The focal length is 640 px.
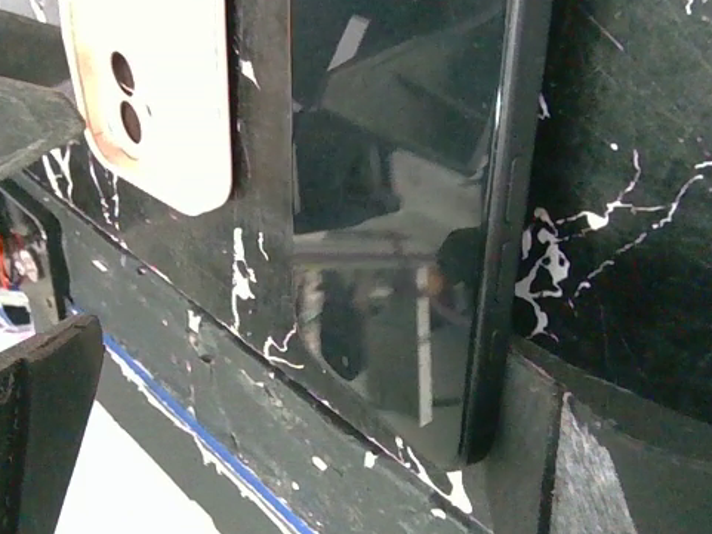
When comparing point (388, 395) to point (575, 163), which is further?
point (388, 395)

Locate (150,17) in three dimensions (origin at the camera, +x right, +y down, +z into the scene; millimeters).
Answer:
(-63, -77, 191)

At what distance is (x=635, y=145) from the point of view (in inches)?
4.55

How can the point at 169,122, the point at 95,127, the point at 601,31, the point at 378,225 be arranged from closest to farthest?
the point at 601,31 → the point at 378,225 → the point at 169,122 → the point at 95,127

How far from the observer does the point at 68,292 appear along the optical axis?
0.341 metres

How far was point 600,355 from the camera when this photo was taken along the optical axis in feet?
0.444

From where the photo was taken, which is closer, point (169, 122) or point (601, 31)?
point (601, 31)

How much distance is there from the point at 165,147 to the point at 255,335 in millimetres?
71

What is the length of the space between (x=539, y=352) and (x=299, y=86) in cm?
7.9

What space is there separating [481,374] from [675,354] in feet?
0.118

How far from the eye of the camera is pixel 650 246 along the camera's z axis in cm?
12.0

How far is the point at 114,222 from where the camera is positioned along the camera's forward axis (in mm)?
268

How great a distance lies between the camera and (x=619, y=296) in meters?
0.128

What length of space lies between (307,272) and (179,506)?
0.724ft

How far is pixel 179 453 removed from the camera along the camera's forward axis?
30.6 cm

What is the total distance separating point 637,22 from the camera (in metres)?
0.108

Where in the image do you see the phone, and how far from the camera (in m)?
[395, 161], 0.131 m

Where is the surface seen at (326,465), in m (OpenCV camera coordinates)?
(-0.011, 0.069, 0.225)
